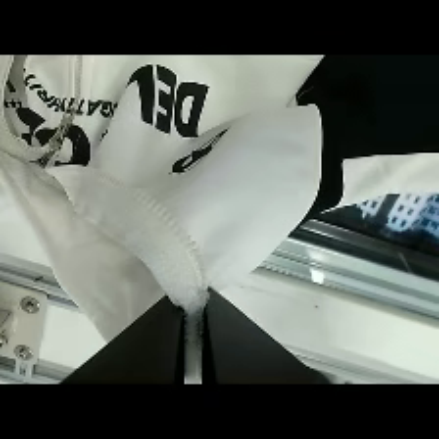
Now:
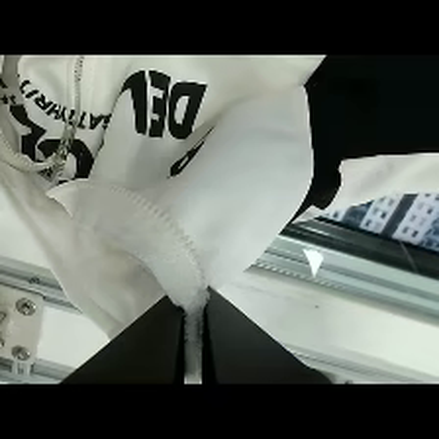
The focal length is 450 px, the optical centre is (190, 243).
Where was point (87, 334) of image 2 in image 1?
[89, 333]
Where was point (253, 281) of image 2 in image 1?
[253, 280]
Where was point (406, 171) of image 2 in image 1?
[401, 172]
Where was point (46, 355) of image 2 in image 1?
[46, 355]
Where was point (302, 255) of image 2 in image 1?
[300, 255]
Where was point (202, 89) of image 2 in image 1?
[205, 90]
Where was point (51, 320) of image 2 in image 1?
[55, 319]
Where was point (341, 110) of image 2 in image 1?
[339, 112]
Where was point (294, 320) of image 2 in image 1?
[294, 320]
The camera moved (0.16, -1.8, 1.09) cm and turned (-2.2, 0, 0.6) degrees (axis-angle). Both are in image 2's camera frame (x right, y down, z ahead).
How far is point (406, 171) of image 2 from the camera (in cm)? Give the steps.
In image 1: (401, 172)
Lens distortion: small
With the camera's turn undone = (401, 172) rotated by (2.2, 0, -0.6) degrees = (402, 152)
Parallax in y = 152 − 171 = -19 px
Pixels from centre = 152 − 243 = -91 px
Depth = (focal length × move down − pixels from centre × move ahead) / parallax = (450 × (-1.8) − (-91) × 1.09) / (-19) = (-810 − (-99.19)) / (-19) = -710.81 / (-19) = 37.4 cm
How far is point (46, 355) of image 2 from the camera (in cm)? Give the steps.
In image 1: (46, 355)
Lens distortion: small
With the camera's turn undone = (46, 355) rotated by (2.2, 0, -0.6) degrees = (48, 338)
Parallax in y = 338 − 355 = -17 px
Pixels from centre = 338 − 243 = 95 px
Depth = (focal length × move down − pixels from centre × move ahead) / parallax = (450 × (-1.8) − 95 × 1.09) / (-17) = (-810 − 103.55) / (-17) = -913.55 / (-17) = 53.7 cm
